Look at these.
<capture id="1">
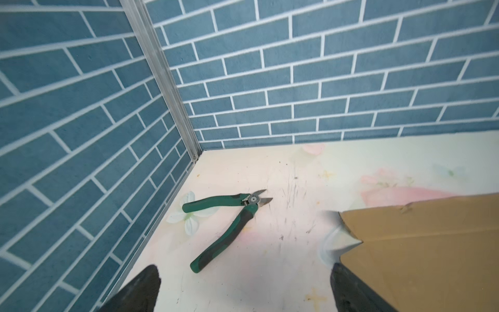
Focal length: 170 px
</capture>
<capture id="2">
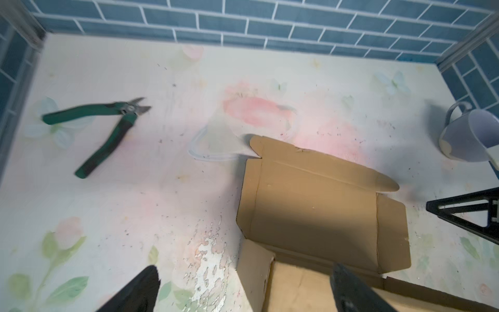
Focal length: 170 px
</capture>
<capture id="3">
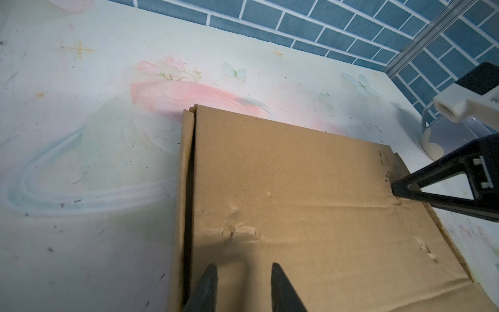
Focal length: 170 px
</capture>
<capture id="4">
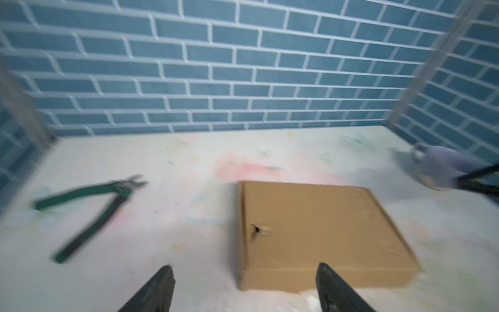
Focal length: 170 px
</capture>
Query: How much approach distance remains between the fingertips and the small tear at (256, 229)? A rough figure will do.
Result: 0.15 m.
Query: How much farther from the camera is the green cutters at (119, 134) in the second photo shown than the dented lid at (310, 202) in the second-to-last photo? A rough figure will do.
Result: 0.17 m.
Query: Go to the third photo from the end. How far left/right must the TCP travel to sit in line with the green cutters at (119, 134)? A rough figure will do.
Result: 0.23 m to the left.
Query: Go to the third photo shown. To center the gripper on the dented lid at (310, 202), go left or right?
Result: Right.
